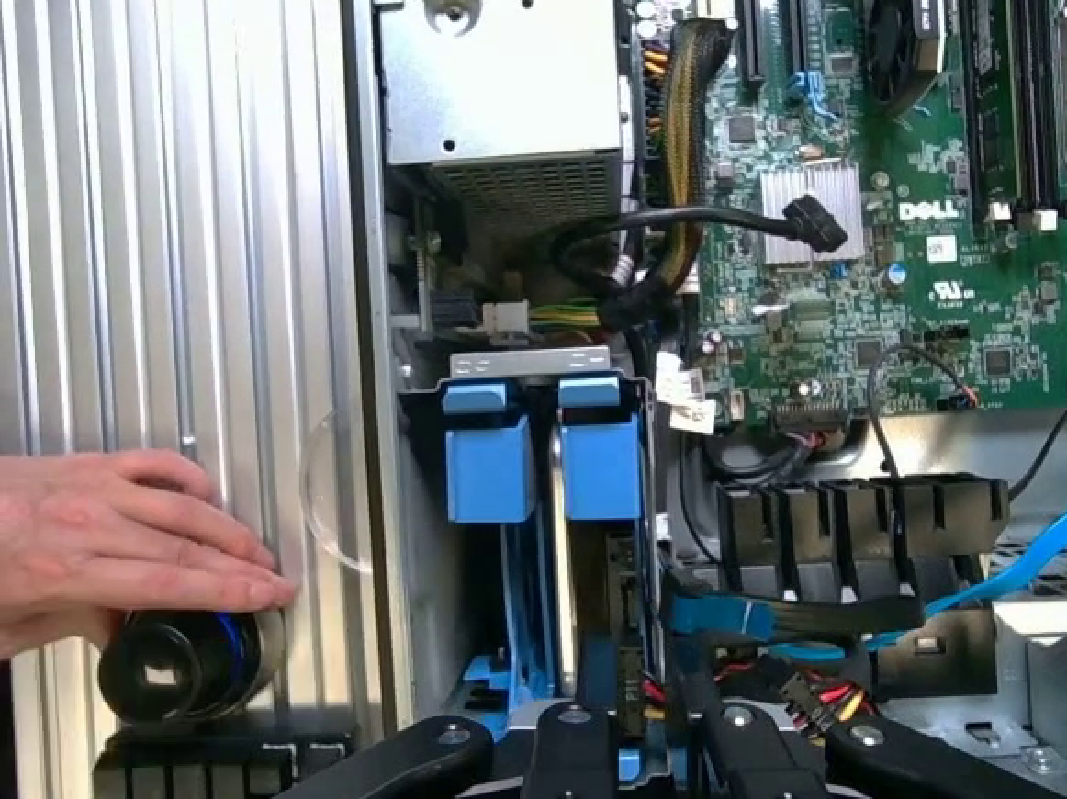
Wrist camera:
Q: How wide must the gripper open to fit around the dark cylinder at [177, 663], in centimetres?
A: 4.8 cm
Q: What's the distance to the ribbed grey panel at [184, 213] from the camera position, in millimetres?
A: 369 mm
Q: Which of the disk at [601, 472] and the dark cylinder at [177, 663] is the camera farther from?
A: the dark cylinder
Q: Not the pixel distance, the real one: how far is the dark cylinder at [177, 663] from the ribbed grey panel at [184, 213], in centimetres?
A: 22.0 cm
